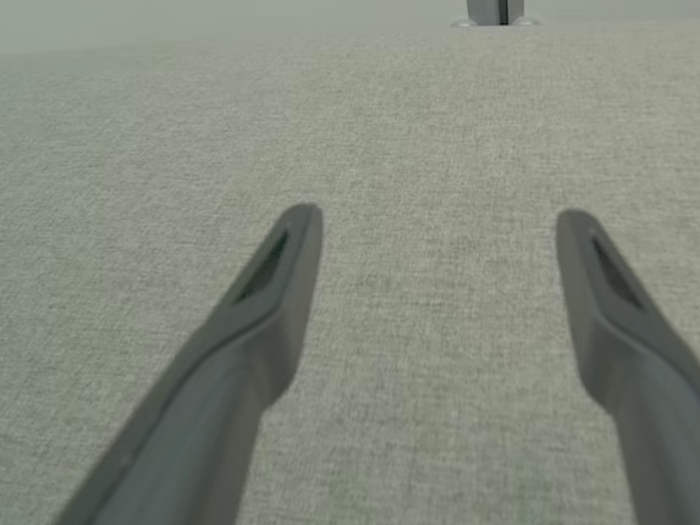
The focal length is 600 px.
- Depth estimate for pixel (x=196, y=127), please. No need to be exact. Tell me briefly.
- 31cm from the camera.
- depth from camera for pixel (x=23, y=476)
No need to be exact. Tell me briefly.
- That's 18cm.
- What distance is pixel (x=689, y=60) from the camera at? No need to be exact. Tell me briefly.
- Maybe 27cm.
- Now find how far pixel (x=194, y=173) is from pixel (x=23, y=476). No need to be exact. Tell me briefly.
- Close to 13cm.
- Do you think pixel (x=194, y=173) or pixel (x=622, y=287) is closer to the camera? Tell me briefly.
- Should be pixel (x=622, y=287).
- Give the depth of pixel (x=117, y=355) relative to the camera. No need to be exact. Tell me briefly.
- About 20cm from the camera.
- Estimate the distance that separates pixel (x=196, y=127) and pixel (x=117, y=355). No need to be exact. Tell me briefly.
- 14cm
